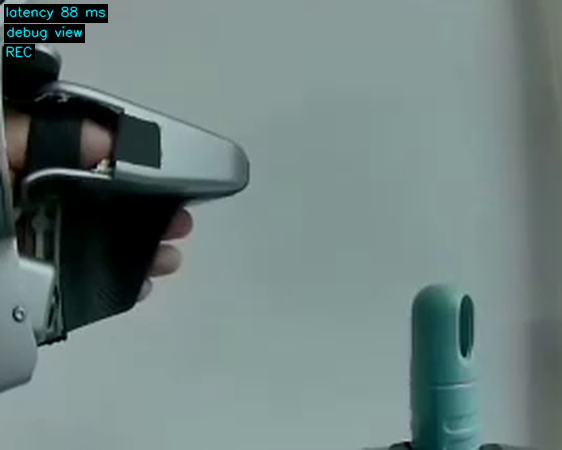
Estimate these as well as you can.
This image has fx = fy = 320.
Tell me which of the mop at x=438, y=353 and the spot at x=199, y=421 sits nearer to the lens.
The nearer one is the mop at x=438, y=353.
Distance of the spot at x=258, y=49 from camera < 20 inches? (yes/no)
Yes.
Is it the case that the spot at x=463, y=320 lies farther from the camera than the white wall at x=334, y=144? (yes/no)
No.
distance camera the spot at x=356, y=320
9.8 inches.
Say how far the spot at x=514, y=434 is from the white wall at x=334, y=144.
Approximately 11.7 inches.
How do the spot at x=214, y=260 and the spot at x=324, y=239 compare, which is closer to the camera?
The spot at x=324, y=239, I think.
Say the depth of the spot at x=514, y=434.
Around 6.6 inches.
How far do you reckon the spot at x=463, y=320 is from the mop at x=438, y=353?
Approximately 0.5 inches.
